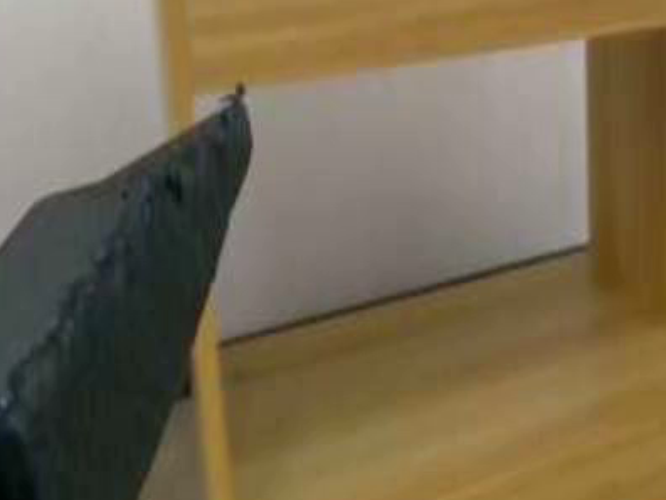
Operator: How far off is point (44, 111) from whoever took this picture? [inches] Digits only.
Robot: 44
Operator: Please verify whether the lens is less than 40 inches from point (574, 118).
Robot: No.
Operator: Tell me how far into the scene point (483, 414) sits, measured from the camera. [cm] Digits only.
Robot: 87
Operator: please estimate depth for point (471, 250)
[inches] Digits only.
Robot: 50
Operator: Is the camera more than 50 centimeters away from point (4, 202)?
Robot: Yes.
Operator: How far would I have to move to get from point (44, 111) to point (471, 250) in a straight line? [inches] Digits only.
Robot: 24
